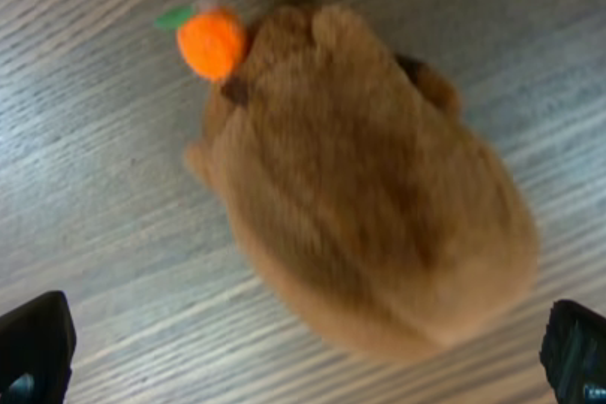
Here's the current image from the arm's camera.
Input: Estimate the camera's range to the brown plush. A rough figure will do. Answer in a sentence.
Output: Its depth is about 0.13 m.
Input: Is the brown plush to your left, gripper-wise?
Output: no
